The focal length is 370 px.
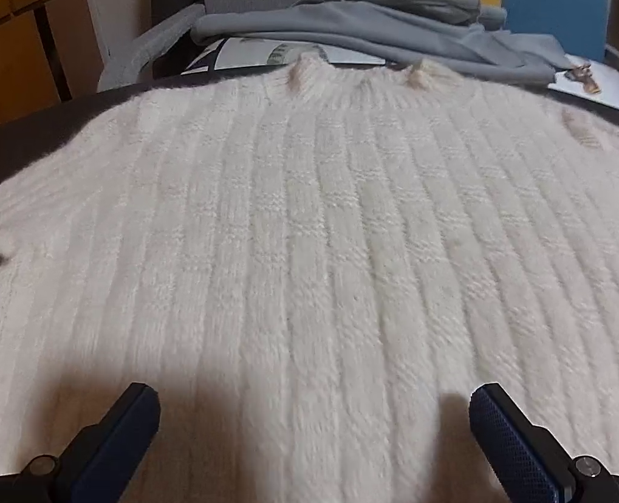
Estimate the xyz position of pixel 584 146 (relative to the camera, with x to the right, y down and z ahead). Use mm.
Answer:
(208, -84, 221)

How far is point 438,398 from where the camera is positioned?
11.7 centimetres

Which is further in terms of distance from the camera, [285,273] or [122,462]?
[285,273]

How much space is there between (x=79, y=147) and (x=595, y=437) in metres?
0.349

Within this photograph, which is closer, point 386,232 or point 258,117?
point 386,232

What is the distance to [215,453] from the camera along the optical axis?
0.110m

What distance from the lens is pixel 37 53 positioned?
73.1 cm

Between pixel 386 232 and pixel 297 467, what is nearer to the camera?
pixel 297 467

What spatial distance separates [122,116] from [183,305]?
19.9cm

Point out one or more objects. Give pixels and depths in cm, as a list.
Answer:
- white sweater [314,226]: 17.3 cm
- gray garment [374,19]: 65.0 cm

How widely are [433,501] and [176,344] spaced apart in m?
0.108

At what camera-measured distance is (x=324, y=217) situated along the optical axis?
17.6 cm

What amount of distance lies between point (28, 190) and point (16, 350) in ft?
0.485

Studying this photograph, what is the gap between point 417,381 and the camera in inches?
4.79

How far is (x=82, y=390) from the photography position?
11.9 centimetres

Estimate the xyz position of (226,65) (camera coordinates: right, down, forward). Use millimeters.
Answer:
(-152, -347, 624)

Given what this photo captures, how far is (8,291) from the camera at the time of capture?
14.6 cm

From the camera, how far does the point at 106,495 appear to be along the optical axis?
0.210 ft
